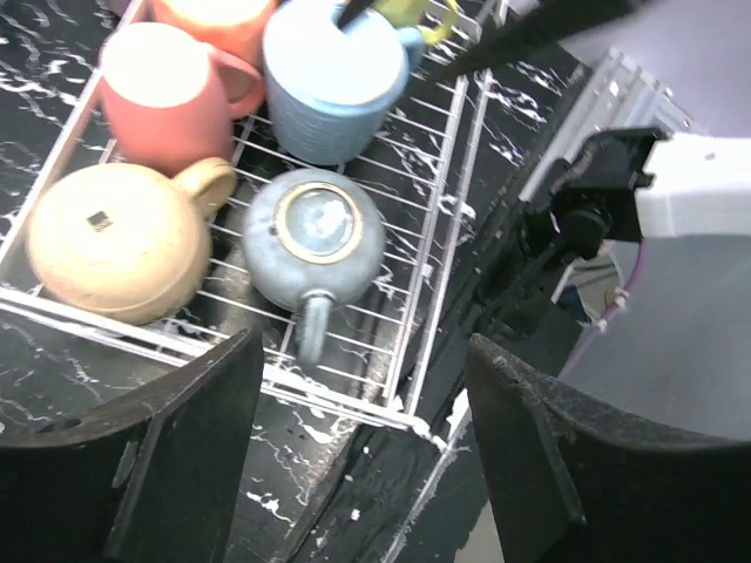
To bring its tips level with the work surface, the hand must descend twenty-five centimetres.
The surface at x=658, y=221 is fifteen centimetres above the work surface.
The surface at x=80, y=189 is thirteen centimetres above the work surface.
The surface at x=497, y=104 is zero centimetres above the work surface.
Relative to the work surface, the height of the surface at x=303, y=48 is thirteen centimetres.
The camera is forty centimetres above the work surface.
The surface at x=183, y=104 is fifteen centimetres above the work surface.
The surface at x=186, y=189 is eleven centimetres above the work surface.
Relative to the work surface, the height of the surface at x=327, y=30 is thirteen centimetres.
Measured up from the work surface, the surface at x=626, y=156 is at fifteen centimetres.
